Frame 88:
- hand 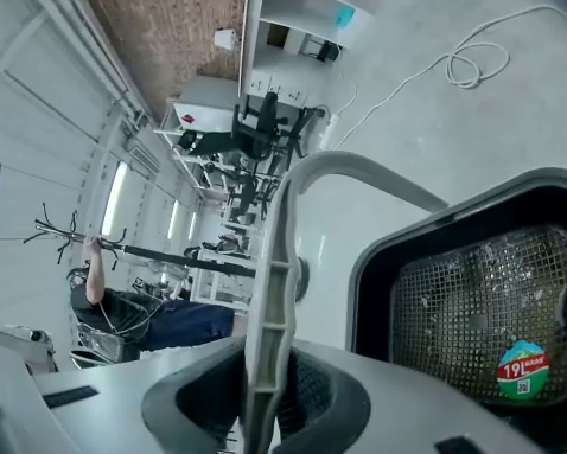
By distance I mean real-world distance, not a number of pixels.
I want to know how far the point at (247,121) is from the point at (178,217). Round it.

~12 ft

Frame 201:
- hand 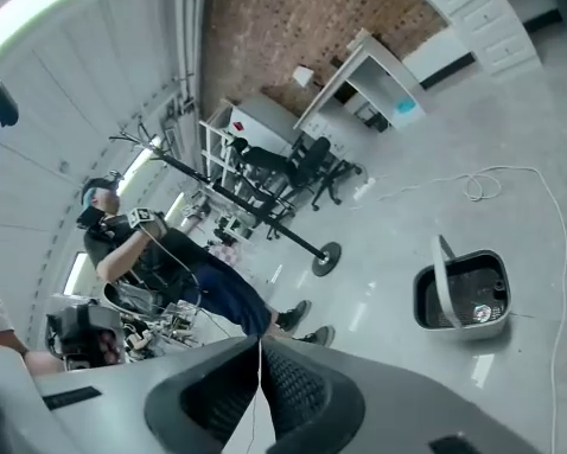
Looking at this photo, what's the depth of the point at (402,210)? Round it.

Roughly 3 ft.

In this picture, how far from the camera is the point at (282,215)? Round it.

It's about 9 ft away.

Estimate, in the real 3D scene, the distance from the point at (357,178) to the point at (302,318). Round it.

It's about 4 ft.

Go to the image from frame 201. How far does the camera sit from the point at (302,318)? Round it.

Looks like 4 ft.

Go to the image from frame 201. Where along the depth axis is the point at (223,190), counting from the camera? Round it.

Its depth is about 4 ft.

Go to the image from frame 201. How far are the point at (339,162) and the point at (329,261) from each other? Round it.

~4 ft

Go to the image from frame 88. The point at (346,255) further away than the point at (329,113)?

No.

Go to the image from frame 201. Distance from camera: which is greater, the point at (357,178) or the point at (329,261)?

The point at (357,178), it's more distant.

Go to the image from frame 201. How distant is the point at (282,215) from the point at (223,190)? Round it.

approx 6 ft

